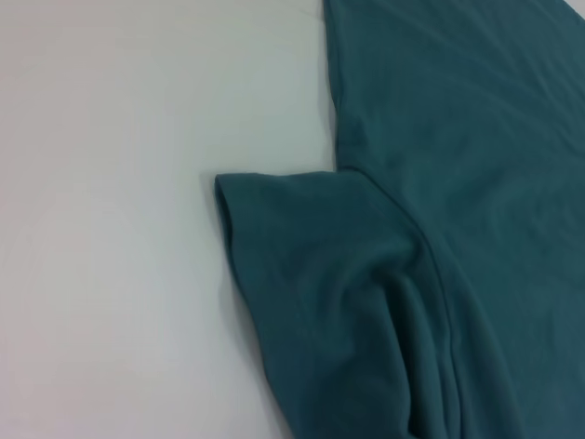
Q1. Depth-wise, the sleeve at 303,266 or the spot at pixel 550,38: which comes first?
A1. The sleeve at 303,266, it seems.

Q2. distance camera the spot at pixel 312,82
A rough figure will do.
A2. The depth is 323 mm.

Q3. Let me know the depth of the spot at pixel 60,49. A rough figure will do.
A3. Its depth is about 237 mm.

Q4. So how far away from us is the spot at pixel 106,394 in this picture? A rough figure will do.
A4. Approximately 179 mm.

Q5. The spot at pixel 22,92 — depth? A rough figure will do.
A5. Around 217 mm.

Q6. Now find how far the spot at pixel 550,38 is from the sleeve at 303,266. A rough figure will do.
A6. Around 473 mm, point to point.

Q7. Quick check: how far is the spot at pixel 106,394 from the spot at pixel 312,82? A rough figure will do.
A7. Around 208 mm.

Q8. How distant is the spot at pixel 22,92 from the spot at pixel 434,198? A rough figure will do.
A8. approx 216 mm

